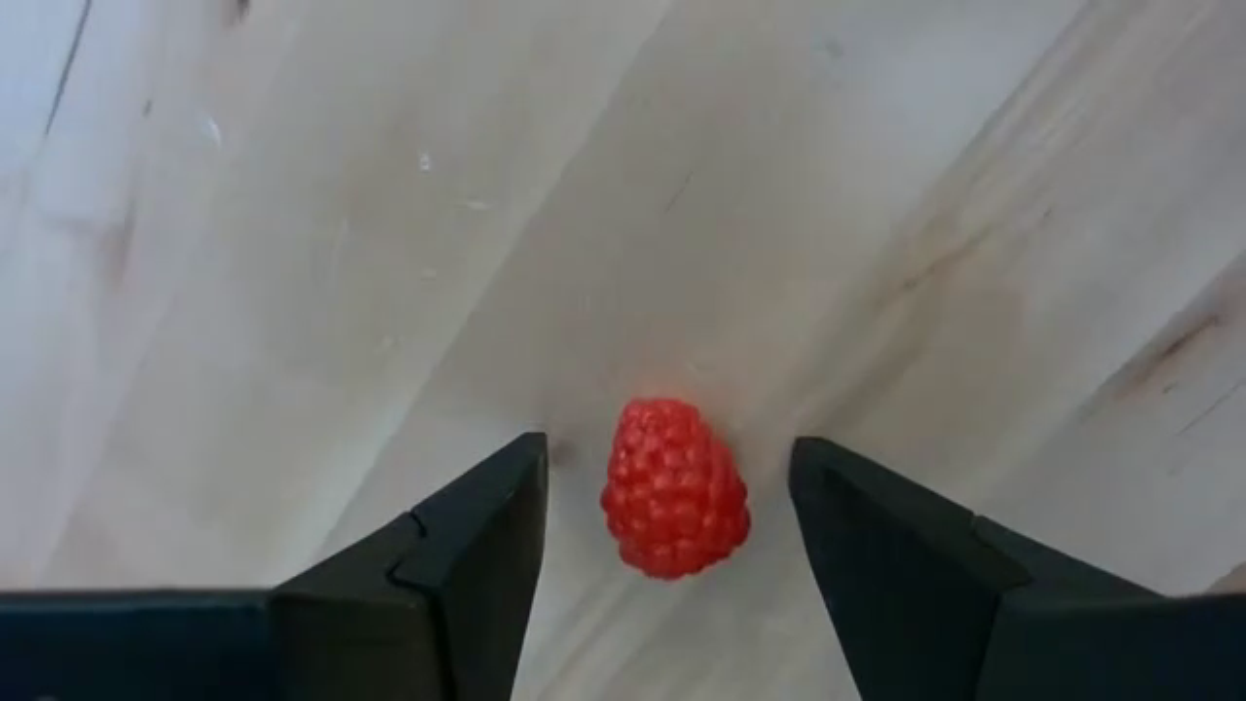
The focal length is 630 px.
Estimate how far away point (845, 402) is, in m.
0.102
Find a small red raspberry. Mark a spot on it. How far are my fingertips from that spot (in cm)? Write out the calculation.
Where the fingertips would meet: at (686, 466), depth ≈ 11.0 cm
Small red raspberry: at (674, 485), depth ≈ 9.8 cm
Ahead = object depth - fingertip depth = 9.8 - 11.0 = -1.2 cm
Right of the fingertips ≈ -0.3 cm
Down from the fingertips ≈ 0.1 cm
Straight-line distance = √(ahead² + right² + down²) = √((-1.2)² + (-0.3)² + 0.1²) = 1.2 cm
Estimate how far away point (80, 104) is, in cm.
9.6
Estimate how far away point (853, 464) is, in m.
0.092
